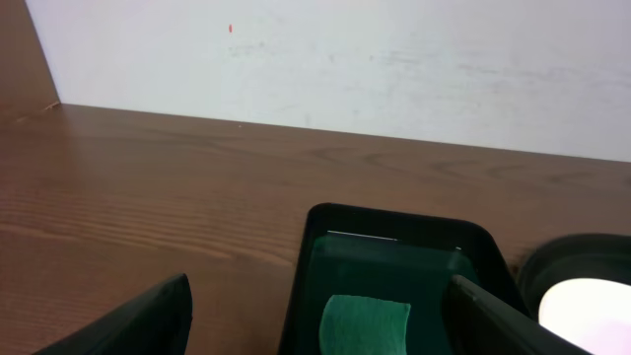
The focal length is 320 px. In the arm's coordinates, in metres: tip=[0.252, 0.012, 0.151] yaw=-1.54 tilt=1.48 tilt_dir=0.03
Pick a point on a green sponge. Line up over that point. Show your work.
Green sponge: at (365, 320)
Going straight down, the gripper lands: below the image
Error right in the image ~ 0.047 m
Error up in the image ~ 0.084 m
Image right, in the arm's axes = (cos(yaw), sin(yaw)) = (cos(-1.54), sin(-1.54)) = (0.031, -1.000)
Image up, in the arm's axes = (-sin(yaw), cos(yaw)) = (1.000, 0.031)
Move = error right * image right + error up * image up = 0.047 * (0.031, -1.000) + 0.084 * (1.000, 0.031) = (0.085, -0.044) m
Goal = tip + move = (0.252, 0.012) + (0.085, -0.044) = (0.337, -0.032) m
Distance to move = sqrt(0.085**2 + (-0.044)**2) = 0.096 m
Lined up already (within 0.02 m)? 0.096 >= 0.02, so no
